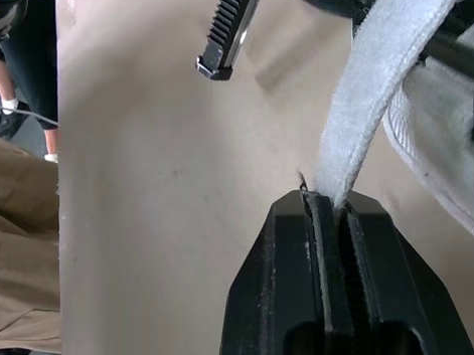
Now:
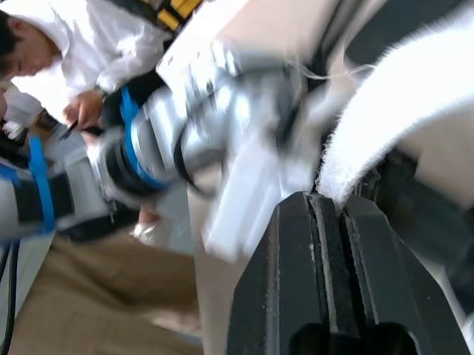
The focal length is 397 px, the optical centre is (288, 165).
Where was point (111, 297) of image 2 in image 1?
[3, 218]
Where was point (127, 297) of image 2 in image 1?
[26, 219]
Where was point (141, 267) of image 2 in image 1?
[42, 186]
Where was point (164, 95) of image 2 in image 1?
out of view
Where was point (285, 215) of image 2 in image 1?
on the gripper
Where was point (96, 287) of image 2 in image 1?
out of view
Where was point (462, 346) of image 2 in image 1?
on the gripper
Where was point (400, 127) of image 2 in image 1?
moved
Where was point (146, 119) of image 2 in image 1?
out of view
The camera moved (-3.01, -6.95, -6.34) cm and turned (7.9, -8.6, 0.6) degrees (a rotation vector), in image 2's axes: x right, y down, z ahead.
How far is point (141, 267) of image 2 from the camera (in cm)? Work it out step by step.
Match in image 1: (42, 186)
Lens distortion: small
Corrected for the turn = (42, 186) rotated by (-7.9, 8.6, -0.6) degrees = (115, 240)
Parallax in y = 240 - 267 = -27 px
Pixels from centre = 240 - 165 = 75 px
Depth = (focal length · move down - pixels from centre · move ahead) / parallax = (397 · (-6.95) - 75 · (-6.34)) / (-27) = (-2759.15 - (-475.5)) / (-27) = -2283.65 / (-27) = 84.6 cm
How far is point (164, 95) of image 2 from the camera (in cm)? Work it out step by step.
Match in image 1: out of view, so can't triangulate
Depth ≈ 26.8 cm
